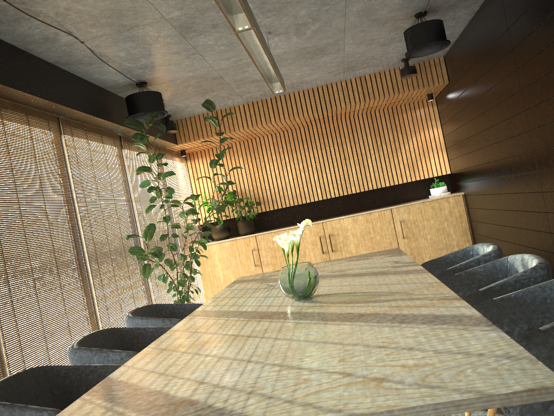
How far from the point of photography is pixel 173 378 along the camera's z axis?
6.98 feet

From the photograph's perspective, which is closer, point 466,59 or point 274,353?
point 274,353

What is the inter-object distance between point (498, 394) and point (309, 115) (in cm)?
700

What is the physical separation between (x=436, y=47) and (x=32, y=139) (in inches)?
174

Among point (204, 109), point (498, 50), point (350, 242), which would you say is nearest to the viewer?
point (498, 50)

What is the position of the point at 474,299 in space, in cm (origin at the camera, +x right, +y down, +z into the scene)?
(120, 56, 291)

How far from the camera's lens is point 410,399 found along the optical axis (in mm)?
1440

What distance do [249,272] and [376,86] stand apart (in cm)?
394

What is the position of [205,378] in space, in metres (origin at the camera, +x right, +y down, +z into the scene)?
(-0.30, 0.72, 2.03)

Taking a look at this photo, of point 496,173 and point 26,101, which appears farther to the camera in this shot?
point 496,173

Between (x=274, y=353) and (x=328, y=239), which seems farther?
(x=328, y=239)

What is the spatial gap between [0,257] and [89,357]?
4.37 feet

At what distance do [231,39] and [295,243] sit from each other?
283cm

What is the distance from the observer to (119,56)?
197 inches

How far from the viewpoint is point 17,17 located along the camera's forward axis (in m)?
3.81

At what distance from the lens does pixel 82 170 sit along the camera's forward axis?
5.50 meters

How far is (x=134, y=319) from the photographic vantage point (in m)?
4.20

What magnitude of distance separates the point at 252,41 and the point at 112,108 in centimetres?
303

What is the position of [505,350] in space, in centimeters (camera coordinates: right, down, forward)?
(80, 50, 167)

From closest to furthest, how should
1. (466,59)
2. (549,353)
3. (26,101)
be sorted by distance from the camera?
(549,353) → (26,101) → (466,59)

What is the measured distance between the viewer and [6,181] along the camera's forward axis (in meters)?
4.19

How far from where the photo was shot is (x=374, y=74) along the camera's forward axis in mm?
7875

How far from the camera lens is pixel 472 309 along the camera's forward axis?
7.44 feet
